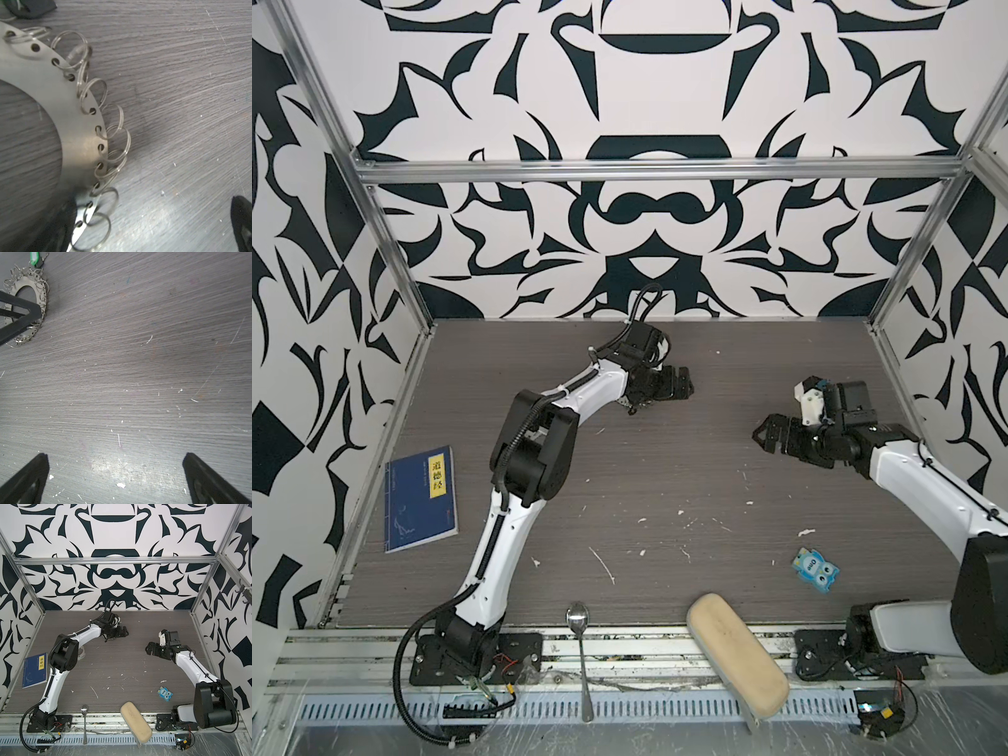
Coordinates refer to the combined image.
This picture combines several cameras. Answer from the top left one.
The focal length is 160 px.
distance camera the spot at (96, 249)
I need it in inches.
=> 4.6
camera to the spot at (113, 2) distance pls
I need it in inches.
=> 4.5
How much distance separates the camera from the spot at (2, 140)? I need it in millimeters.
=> 98
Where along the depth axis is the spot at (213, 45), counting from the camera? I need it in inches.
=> 5.9
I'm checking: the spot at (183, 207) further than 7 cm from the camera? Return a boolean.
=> True
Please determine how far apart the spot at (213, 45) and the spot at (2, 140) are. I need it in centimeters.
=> 18.2
